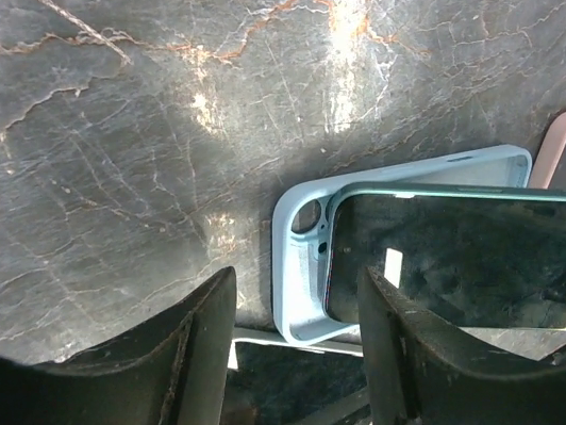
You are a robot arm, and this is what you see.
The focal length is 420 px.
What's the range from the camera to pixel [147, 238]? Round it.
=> It's about 15 cm away.
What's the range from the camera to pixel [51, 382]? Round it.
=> It's about 4 cm away.
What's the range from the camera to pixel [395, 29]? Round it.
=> It's about 16 cm away.
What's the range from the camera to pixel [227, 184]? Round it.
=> It's about 15 cm away.
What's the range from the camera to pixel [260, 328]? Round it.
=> It's about 19 cm away.
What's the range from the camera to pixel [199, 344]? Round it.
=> It's about 10 cm away.
